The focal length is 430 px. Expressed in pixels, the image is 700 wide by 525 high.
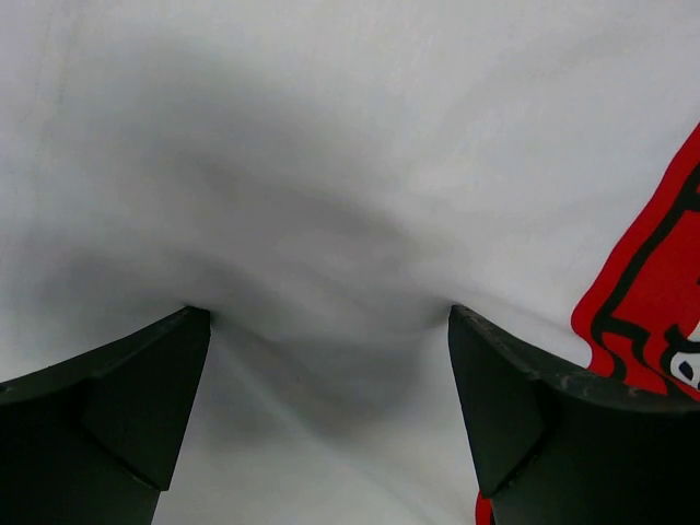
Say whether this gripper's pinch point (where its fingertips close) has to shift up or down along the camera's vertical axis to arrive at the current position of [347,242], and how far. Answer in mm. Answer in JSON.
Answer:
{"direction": "up", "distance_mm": 25}

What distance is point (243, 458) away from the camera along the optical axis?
174 mm

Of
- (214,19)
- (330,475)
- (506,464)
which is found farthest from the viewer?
(330,475)

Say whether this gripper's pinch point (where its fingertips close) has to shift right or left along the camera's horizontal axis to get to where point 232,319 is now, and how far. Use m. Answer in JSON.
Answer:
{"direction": "left", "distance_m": 0.034}

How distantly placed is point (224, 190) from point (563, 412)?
4.45 inches

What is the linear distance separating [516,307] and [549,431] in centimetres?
10.0

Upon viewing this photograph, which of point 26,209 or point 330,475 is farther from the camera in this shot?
point 330,475

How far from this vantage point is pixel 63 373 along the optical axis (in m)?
0.086

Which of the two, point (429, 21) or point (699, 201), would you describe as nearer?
point (429, 21)

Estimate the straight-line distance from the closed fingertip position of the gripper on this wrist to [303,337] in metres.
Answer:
0.017

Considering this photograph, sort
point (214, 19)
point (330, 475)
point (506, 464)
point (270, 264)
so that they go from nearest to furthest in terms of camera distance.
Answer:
point (506, 464)
point (214, 19)
point (270, 264)
point (330, 475)

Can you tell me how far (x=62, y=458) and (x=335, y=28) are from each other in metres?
0.127

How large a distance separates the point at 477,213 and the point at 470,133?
2.8 centimetres

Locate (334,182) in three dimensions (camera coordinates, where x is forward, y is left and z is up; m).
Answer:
(0.144, 0.003, 0.028)

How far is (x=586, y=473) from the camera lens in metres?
0.064

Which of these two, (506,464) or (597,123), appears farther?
(597,123)

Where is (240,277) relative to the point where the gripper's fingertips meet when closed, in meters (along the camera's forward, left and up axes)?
(0.000, 0.030, 0.013)

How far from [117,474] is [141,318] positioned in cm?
6.7

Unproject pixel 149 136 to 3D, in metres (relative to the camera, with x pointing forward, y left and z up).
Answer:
(0.131, 0.059, 0.040)

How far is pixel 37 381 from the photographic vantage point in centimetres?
8.1

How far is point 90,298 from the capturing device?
0.145 meters

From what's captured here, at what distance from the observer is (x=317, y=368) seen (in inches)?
6.51

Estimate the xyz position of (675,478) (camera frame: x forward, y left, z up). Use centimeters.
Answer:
(5.1, -4.0, -2.5)

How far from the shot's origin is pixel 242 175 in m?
0.139

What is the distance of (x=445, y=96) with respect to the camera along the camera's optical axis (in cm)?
14.0

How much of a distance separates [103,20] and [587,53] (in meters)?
0.151

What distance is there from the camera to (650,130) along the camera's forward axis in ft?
0.503
